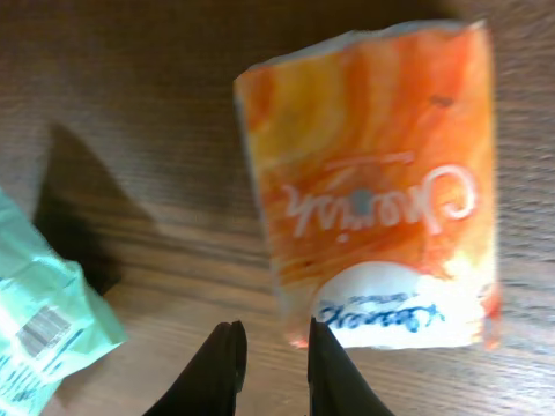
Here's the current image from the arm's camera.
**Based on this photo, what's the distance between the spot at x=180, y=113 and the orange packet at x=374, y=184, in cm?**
6.5 cm

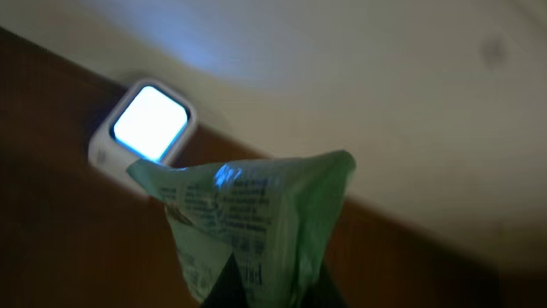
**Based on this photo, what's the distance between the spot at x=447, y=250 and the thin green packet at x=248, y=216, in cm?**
70.5 cm

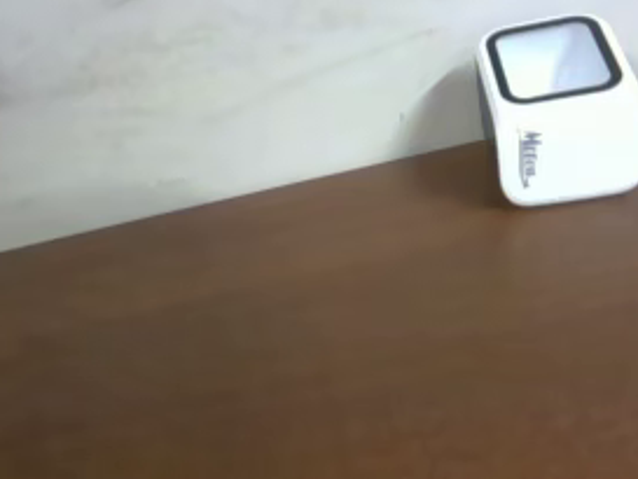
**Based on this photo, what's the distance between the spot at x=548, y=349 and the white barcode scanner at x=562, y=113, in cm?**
17.8 cm

